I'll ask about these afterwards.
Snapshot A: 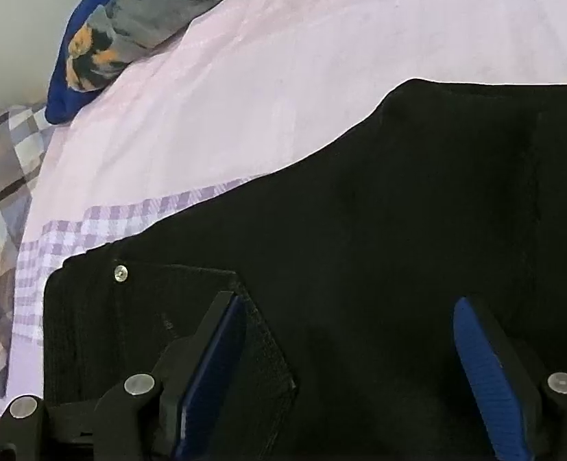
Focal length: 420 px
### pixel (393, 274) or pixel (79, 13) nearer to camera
pixel (393, 274)

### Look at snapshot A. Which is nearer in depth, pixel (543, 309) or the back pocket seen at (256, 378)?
pixel (543, 309)

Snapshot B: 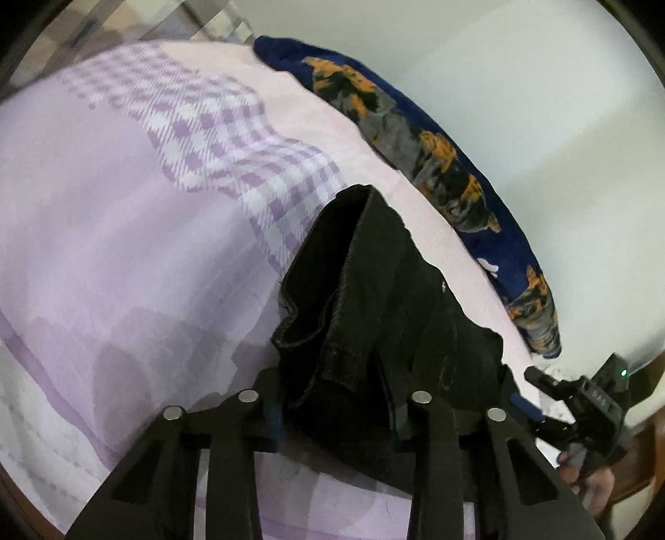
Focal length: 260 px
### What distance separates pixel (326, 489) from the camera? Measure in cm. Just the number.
9.7

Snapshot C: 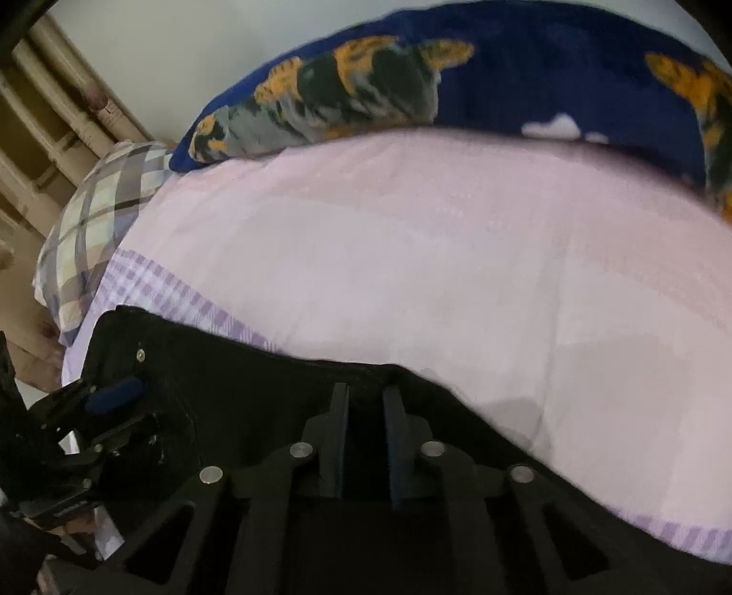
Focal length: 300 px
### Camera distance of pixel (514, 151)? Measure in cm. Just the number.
19.1

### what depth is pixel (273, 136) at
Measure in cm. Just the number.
29.1

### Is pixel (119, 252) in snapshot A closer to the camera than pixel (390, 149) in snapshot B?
Yes

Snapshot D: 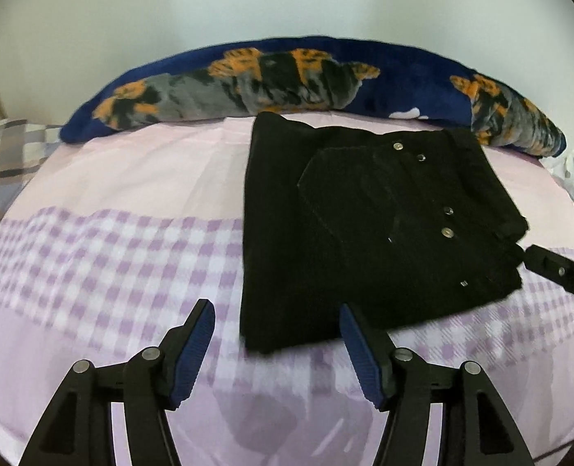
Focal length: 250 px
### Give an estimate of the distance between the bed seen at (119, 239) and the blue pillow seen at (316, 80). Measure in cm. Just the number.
31.3

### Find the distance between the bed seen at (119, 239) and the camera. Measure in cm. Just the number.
20.4

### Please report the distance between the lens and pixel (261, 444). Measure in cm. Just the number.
11.7

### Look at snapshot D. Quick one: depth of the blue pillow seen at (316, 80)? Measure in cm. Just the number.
30.1

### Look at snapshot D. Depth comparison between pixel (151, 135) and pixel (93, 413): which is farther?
pixel (151, 135)

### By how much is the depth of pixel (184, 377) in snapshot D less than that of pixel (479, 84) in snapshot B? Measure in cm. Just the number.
27.9

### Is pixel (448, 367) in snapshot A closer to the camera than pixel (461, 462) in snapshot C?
No

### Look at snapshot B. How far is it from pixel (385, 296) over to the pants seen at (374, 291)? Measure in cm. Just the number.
1.2

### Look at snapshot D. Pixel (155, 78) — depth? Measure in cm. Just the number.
29.2

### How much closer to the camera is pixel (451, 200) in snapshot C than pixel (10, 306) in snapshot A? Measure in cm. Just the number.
35.5

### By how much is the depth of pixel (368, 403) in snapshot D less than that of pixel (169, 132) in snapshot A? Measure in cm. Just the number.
20.3

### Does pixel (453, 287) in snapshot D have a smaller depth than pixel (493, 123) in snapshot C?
Yes

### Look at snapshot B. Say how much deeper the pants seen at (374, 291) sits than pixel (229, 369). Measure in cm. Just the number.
2.1

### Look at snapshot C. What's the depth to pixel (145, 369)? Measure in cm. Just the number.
17.1

